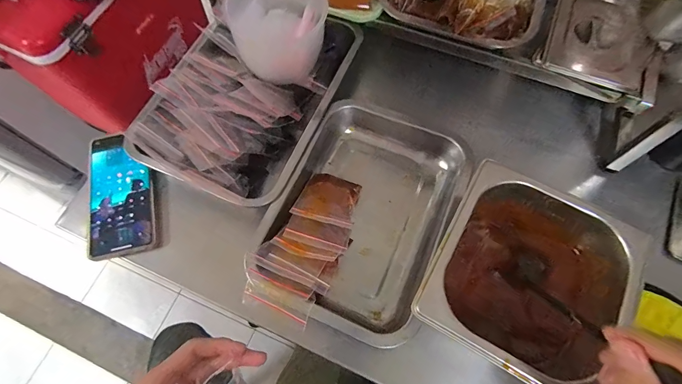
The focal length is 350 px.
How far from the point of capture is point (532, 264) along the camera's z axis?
366mm

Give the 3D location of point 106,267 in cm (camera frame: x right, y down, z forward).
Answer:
(-80.2, 25.9, 116.4)

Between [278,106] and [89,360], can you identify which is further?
[89,360]

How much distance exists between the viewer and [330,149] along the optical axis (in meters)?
0.452

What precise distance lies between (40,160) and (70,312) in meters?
0.679

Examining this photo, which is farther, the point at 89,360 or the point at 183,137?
the point at 89,360

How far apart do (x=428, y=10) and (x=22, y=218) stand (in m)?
1.774

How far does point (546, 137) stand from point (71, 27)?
0.756 metres

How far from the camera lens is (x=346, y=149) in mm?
461

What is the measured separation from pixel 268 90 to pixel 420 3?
8.73 inches

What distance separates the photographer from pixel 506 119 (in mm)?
589

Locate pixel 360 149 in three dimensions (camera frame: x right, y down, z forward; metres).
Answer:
(0.025, -0.056, 0.463)

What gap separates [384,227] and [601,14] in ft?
1.358

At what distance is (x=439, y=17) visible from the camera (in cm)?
45.0

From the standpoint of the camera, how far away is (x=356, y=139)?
1.521 ft

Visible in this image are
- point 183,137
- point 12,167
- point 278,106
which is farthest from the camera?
point 12,167

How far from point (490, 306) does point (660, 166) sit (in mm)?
332

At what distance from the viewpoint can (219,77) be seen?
462 mm

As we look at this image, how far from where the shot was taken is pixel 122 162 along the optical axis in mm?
442

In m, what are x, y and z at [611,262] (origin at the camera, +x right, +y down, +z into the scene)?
(0.243, 0.064, 0.323)

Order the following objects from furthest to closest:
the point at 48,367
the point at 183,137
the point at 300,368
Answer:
the point at 48,367 > the point at 300,368 > the point at 183,137

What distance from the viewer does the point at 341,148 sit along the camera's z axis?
1.507ft

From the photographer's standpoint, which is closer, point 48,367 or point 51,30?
point 51,30
